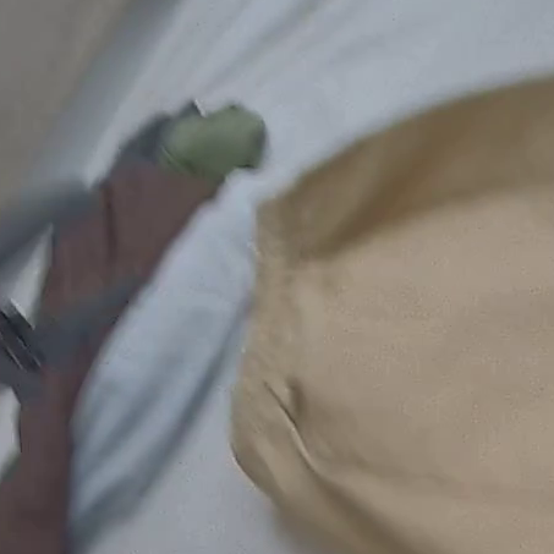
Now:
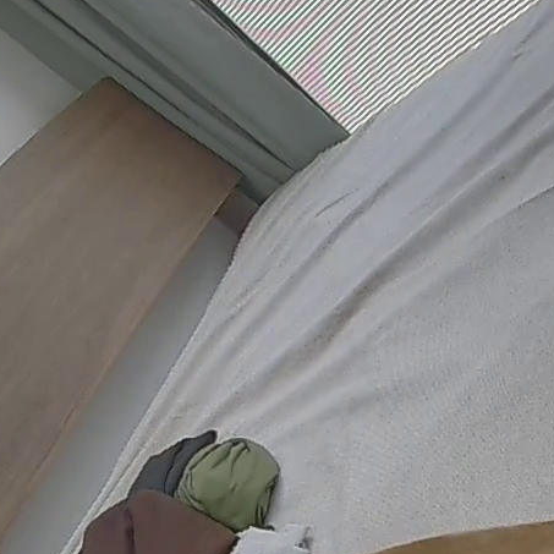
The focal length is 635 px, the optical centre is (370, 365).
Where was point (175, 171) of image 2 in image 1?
out of view
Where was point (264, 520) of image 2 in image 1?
[253, 166]
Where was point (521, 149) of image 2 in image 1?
out of view
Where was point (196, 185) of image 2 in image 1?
out of view
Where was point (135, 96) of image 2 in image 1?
out of view
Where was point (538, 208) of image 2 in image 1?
out of view
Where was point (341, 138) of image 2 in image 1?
out of view
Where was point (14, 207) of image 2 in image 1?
out of view
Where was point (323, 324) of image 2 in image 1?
out of view
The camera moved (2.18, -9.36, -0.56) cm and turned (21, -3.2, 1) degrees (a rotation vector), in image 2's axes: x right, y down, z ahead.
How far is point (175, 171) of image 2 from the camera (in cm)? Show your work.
Same point in image 1: out of view, so can't triangulate
Estimated depth ≈ 131.8 cm
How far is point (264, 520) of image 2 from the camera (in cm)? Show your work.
Same point in image 1: (253, 166)
Lens distortion: small
Without the rotation = (253, 166) rotated by (-21, 3.2, -1) degrees = (293, 407)
Shift in y = 407 − 520 = -113 px
Pixels from centre = 407 − 365 = 42 px
Depth = (focal length × move down − pixels from centre × move ahead) / shift = (635 × (-9.36) − 42 × (-0.56)) / (-113) = (-5943.6 − (-23.52)) / (-113) = -5920.08 / (-113) = 52.4 cm
